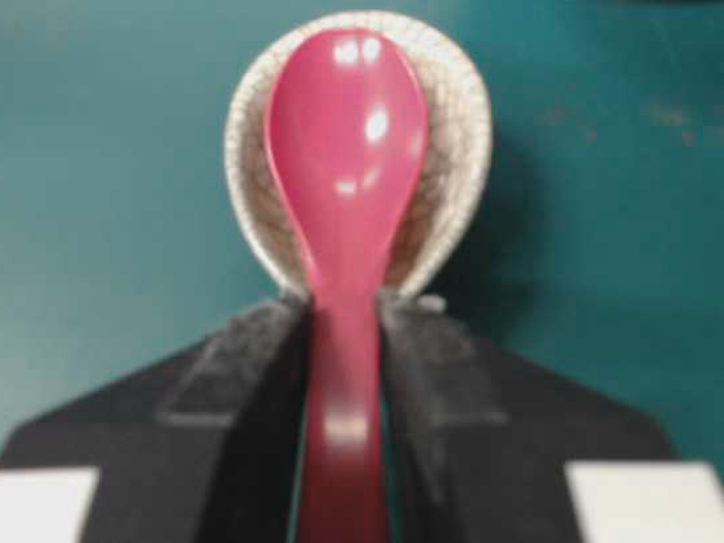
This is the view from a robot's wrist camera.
Input: How much distance separates the camera from the point at (720, 303) in metres?
Output: 0.199 metres
Input: Depth of the small speckled dish at (463, 155) from the viewer in metres?
Output: 0.199 metres
Input: Tell me which of the point at (632, 397) and the point at (680, 521) is more distant from the lens.
Output: the point at (632, 397)
Input: Is the point at (319, 432) or is the point at (576, 358) the farther one from the camera?
Output: the point at (576, 358)
Input: If you stretched a string from the point at (680, 521) straight to the point at (632, 397), how long would it be in metres?
Output: 0.117 metres
Input: From where the camera sits, does the point at (663, 522) lie nearer than the point at (211, 257)?
Output: yes
Input: How far are the small speckled dish at (463, 155) and the point at (319, 432) from each other in metres?
Output: 0.078 metres
